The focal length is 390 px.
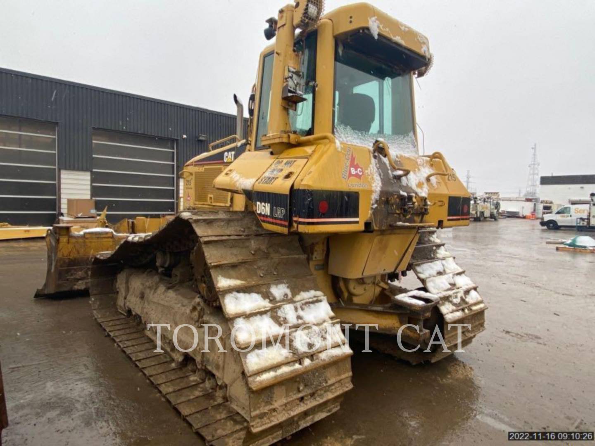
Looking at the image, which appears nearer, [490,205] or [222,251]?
[222,251]

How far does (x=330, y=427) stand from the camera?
2693 millimetres

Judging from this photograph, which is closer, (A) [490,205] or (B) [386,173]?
(B) [386,173]

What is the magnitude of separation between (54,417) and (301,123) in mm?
2778

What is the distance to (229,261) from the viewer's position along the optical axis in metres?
2.63

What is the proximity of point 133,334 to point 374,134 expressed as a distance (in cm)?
319

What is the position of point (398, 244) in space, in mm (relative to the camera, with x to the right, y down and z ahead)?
(873, 187, 3365)

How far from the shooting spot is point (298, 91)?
2.81 meters

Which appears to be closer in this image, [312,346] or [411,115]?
[312,346]

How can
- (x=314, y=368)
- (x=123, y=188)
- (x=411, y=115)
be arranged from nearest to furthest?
(x=314, y=368) < (x=411, y=115) < (x=123, y=188)

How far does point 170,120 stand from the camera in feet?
59.0

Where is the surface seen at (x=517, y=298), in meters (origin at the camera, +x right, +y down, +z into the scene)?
(3.75, 1.29, 6.64)

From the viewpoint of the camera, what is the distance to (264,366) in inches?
88.0

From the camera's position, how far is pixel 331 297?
352 cm

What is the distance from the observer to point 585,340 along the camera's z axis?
4.66m

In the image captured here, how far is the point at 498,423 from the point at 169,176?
1748cm

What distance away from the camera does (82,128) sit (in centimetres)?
1583

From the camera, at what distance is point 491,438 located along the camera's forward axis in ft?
8.68

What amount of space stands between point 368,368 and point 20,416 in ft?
9.13

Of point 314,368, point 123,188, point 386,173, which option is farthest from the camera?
point 123,188

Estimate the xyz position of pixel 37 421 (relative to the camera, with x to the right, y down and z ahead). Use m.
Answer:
(-1.78, 1.36, 2.67)

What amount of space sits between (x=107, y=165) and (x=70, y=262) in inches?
481

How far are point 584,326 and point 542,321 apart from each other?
0.48m
